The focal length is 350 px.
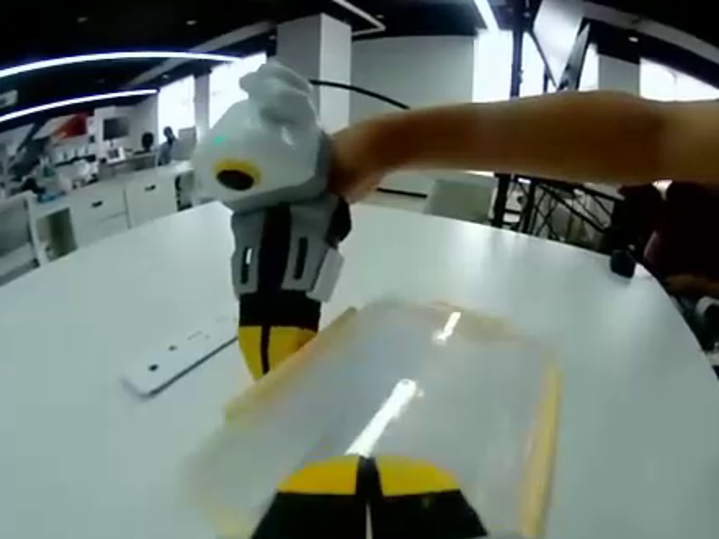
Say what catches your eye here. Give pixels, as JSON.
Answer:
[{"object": "round white tabletop", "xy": [31, 463]}]

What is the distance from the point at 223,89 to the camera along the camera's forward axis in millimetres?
5456

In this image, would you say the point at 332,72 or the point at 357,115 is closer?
the point at 332,72

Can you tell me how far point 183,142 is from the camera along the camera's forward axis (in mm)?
4042

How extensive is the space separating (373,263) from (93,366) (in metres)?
0.413

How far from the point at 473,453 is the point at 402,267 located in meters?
0.355

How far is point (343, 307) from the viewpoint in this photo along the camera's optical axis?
0.404m

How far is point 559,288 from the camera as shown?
0.475m

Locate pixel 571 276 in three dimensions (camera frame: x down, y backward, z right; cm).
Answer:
(0.6, -52.1, 36.9)

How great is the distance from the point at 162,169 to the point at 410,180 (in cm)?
340.4

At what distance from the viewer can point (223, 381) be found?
0.275 meters

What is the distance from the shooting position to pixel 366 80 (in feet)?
15.710

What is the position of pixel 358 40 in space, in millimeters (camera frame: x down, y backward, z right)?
(-3685, -4624, -19)

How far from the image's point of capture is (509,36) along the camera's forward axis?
3.733 meters

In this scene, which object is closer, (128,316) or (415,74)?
(128,316)

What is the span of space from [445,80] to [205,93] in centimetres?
447.3

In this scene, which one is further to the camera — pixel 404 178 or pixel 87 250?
pixel 404 178

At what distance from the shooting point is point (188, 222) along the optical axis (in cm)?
76.7
